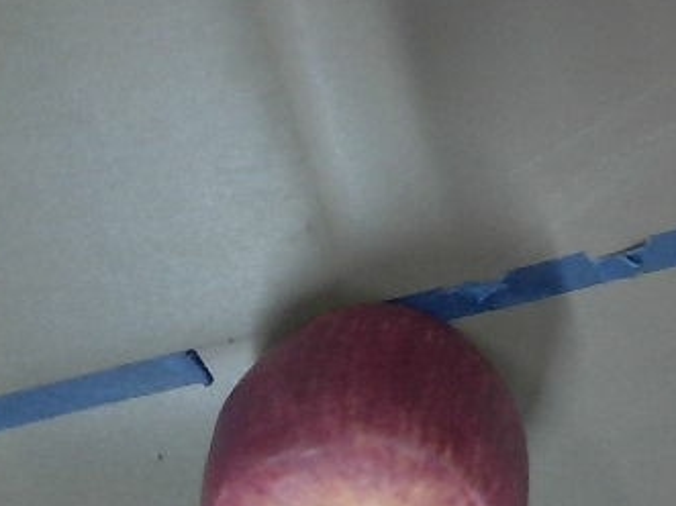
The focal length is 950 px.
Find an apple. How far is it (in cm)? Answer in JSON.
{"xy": [364, 478], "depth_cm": 18.4}
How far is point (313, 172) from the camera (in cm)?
22.4
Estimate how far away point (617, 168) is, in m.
0.223
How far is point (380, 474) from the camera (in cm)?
18.4
